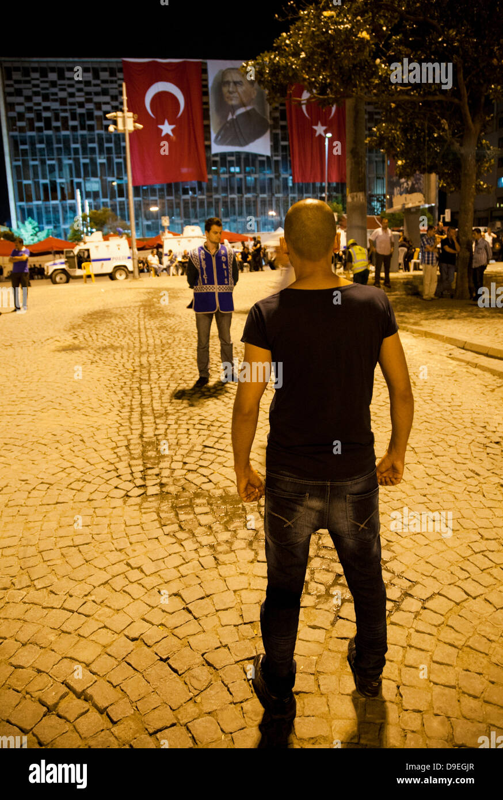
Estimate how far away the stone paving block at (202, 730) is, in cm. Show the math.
Endpoints: (192, 735), (217, 724)
Actual size ≈ 10.6 cm
Size in the image = √((217 − 192)² + (735 − 724)²) = 27 px
Focal length ≈ 570 px
Depth = focal length × actual size ÷ size in the image = 570 × 10.6 ÷ 27 = 223.8 cm
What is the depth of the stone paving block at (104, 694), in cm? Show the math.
Endpoints: (90, 686), (112, 704)
Actual size ≈ 11.6 cm
Size in the image = √((112 − 90)² + (704 − 686)²) = 28 px
Depth = focal length × actual size ÷ size in the image = 570 × 11.6 ÷ 28 = 236.1 cm
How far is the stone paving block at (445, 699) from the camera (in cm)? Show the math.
Endpoints: (447, 687), (447, 716)
Actual size ≈ 11.7 cm
Size in the image = 716 − 687 = 29 px
Depth = focal length × actual size ÷ size in the image = 570 × 11.7 ÷ 29 = 230.0 cm
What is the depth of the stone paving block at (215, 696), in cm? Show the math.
Endpoints: (199, 708), (228, 692)
Actual size ≈ 13.7 cm
Size in the image = √((228 − 199)² + (708 − 692)²) = 33 px
Depth = focal length × actual size ÷ size in the image = 570 × 13.7 ÷ 33 = 236.6 cm
